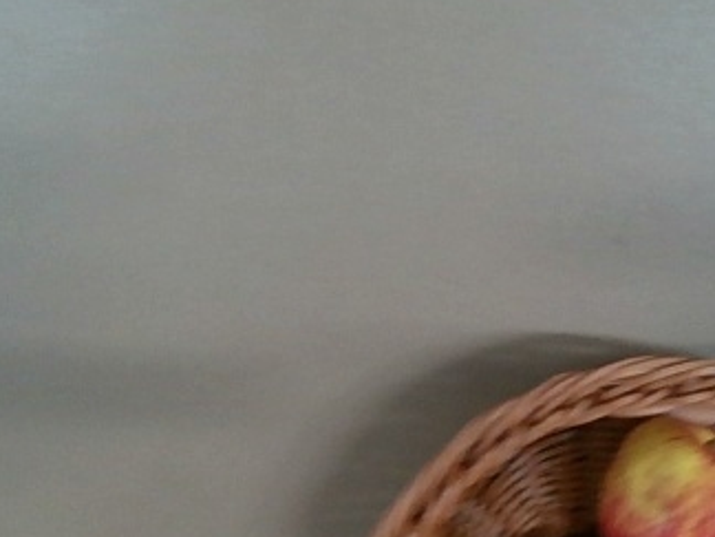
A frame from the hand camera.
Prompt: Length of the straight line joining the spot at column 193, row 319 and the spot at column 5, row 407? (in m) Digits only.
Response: 0.094

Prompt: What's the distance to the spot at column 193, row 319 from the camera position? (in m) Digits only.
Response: 0.372

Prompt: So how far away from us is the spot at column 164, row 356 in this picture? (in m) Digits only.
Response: 0.375

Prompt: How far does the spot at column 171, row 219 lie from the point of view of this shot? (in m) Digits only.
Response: 0.365

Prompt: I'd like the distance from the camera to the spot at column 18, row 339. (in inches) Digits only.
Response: 14.8

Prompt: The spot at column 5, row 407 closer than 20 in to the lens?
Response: yes

